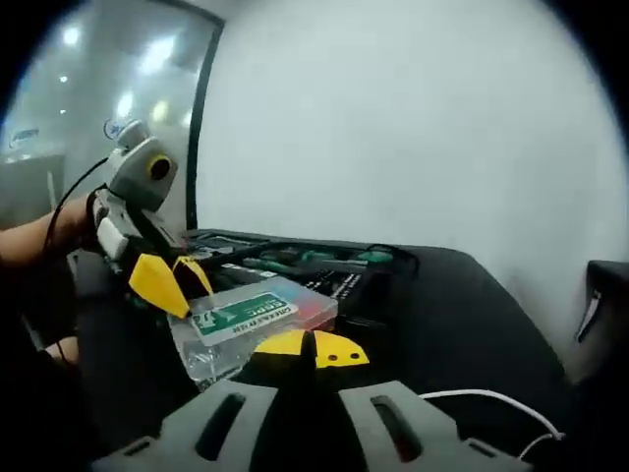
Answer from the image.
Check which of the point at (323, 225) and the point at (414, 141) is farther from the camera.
The point at (323, 225)
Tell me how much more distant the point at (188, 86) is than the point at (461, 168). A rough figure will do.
359 millimeters
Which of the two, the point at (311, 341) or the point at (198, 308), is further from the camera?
The point at (198, 308)
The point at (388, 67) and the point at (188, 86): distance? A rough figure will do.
1109 millimeters
